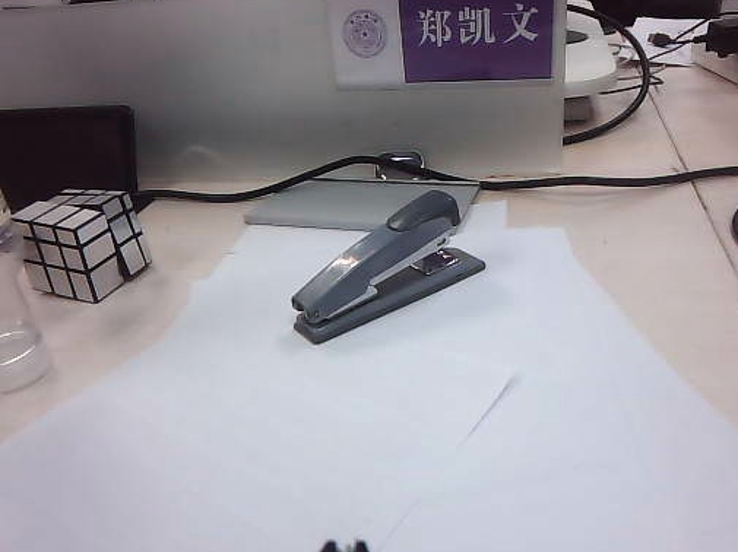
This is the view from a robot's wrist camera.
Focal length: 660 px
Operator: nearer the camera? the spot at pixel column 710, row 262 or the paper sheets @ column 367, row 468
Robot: The closer one is the paper sheets @ column 367, row 468.
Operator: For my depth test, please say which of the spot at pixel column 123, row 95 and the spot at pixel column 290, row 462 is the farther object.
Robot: I think the spot at pixel column 123, row 95.
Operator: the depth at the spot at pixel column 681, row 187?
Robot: About 52.8 centimeters from the camera.
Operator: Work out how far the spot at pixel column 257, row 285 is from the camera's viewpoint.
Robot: The camera is 46.7 centimeters from the spot at pixel column 257, row 285.
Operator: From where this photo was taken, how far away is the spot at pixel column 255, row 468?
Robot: The spot at pixel column 255, row 468 sits about 31.4 centimeters away.
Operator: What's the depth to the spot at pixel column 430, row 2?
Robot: 52.0 centimeters, roughly.
